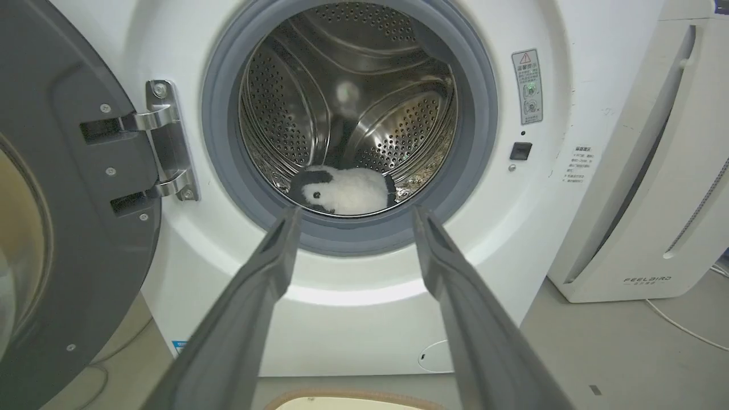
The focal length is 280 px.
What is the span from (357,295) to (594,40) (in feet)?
1.41

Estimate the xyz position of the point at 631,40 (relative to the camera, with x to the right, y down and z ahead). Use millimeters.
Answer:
(278, -163, 267)

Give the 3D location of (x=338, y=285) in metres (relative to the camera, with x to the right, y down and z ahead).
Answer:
(-0.035, 0.135, 0.437)

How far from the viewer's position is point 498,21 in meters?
0.27

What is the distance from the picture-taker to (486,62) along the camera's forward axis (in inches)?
11.43

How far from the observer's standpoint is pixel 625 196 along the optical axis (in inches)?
23.43

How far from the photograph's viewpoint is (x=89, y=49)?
22.6 cm

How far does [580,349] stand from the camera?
0.63m

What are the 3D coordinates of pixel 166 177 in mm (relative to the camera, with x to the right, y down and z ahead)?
(-228, -24, 323)

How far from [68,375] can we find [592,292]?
1.03m

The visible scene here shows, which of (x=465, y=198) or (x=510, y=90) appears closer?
(x=510, y=90)

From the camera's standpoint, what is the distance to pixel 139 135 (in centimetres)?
27.0

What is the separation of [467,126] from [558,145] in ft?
0.35

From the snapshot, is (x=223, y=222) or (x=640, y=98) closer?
(x=223, y=222)

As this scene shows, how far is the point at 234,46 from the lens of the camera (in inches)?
10.84

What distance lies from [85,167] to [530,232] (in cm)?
50.4

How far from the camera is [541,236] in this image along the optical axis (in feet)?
1.26

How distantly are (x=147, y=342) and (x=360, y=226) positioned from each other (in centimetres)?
57.5

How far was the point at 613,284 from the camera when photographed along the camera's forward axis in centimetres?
70.0

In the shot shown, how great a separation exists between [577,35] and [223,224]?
46.2 cm

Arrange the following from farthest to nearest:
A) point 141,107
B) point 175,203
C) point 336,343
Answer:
1. point 336,343
2. point 175,203
3. point 141,107

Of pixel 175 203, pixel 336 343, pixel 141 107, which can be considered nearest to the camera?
pixel 141 107

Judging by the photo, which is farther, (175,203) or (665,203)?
(665,203)
